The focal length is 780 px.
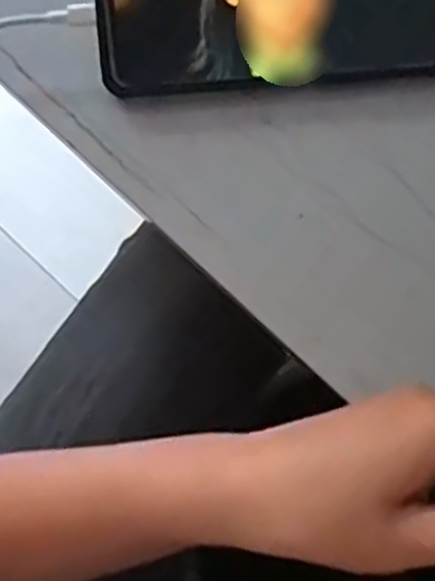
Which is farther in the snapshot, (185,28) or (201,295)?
(201,295)

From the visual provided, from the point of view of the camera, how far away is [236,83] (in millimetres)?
383

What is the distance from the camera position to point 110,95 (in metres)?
0.389

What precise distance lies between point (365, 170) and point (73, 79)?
0.151m

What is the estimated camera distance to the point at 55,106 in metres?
0.398

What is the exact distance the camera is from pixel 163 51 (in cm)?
37.9

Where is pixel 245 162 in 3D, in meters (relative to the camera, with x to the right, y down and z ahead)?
(0.014, -0.063, 0.380)

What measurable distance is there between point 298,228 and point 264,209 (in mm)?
19

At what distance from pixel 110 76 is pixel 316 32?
0.335 feet

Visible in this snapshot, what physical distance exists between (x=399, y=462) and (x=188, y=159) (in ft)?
0.609

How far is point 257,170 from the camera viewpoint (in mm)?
380

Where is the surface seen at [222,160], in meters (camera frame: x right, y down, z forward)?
(0.002, -0.064, 0.381)

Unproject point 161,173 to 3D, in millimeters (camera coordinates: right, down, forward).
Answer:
(-27, -57, 385)

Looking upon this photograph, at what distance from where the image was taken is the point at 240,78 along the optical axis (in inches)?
15.05

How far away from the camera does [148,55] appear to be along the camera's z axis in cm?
37.9

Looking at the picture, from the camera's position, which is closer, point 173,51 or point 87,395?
point 173,51

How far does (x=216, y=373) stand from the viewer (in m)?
0.449

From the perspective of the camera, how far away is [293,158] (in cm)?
37.9

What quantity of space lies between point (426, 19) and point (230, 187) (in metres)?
0.125
